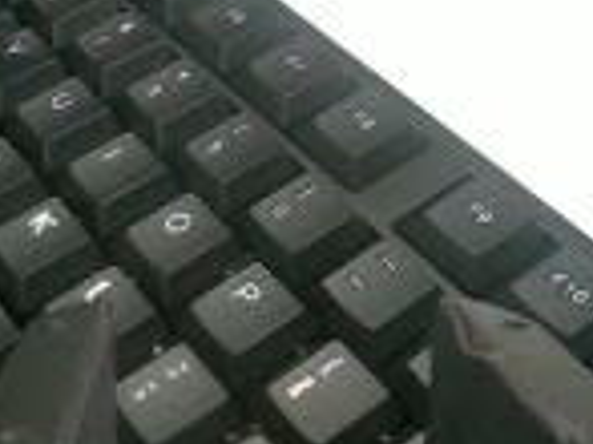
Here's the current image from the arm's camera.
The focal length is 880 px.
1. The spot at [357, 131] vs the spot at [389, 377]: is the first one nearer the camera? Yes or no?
no
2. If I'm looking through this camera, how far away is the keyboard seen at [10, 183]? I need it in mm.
Depth: 151 mm.
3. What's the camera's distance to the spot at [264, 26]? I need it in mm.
Its depth is about 179 mm.
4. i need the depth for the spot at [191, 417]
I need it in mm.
Maybe 123 mm.
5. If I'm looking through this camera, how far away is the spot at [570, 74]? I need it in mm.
About 209 mm from the camera.
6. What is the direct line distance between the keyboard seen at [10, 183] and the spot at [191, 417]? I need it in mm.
My estimate is 57 mm.
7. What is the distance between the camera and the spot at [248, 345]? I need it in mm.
Around 131 mm.
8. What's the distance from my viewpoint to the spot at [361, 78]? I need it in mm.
The camera is 174 mm from the spot at [361, 78].
